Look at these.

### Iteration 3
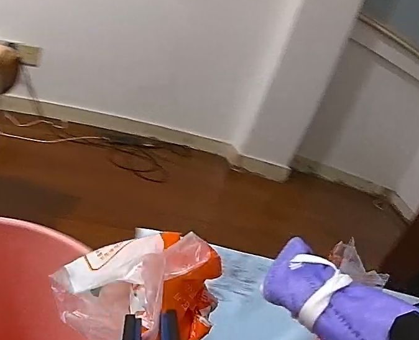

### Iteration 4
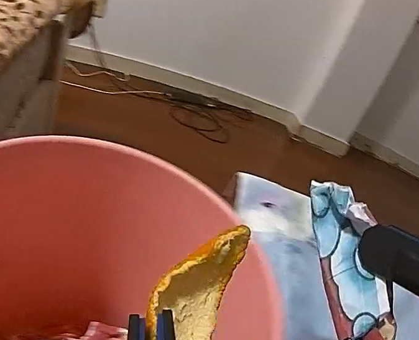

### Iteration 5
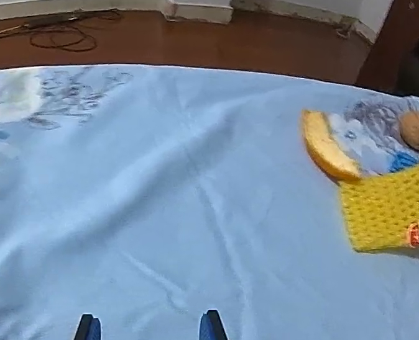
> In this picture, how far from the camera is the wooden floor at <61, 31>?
1.37 metres
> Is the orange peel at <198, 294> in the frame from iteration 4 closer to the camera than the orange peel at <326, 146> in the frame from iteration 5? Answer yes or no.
yes
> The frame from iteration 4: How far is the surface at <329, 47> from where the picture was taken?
1.65 metres
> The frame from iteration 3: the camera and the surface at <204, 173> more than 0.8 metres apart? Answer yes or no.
yes
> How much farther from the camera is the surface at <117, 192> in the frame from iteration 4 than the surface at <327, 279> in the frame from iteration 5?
0.07 metres
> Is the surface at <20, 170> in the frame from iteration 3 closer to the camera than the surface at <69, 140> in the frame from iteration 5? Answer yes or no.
no
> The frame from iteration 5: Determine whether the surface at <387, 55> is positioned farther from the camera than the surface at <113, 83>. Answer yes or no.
yes
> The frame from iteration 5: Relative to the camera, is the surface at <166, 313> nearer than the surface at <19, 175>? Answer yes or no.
yes
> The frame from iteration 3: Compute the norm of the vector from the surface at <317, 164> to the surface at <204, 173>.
0.84 metres
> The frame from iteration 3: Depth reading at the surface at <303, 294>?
0.17 metres
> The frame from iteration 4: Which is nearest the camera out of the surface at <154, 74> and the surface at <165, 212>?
the surface at <165, 212>
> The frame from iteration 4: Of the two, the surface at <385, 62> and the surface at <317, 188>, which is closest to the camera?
the surface at <317, 188>
